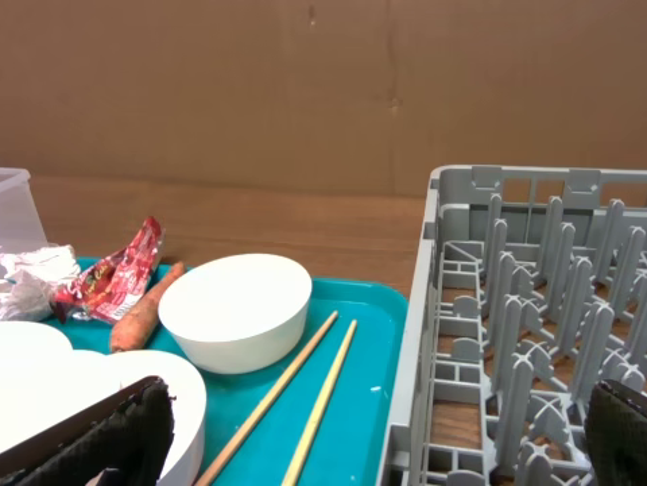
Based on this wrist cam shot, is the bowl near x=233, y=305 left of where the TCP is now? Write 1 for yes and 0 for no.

1

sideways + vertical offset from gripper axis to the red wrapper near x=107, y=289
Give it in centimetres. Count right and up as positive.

-26.5, -14.7

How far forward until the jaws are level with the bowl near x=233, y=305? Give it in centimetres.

25.5

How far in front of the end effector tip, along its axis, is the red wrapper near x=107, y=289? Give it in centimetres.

29.1

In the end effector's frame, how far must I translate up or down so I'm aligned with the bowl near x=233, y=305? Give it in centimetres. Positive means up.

-14.1

